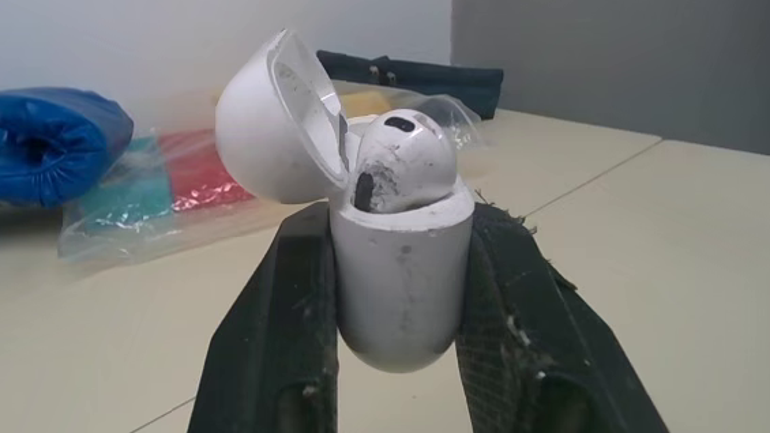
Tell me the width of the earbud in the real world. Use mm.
14

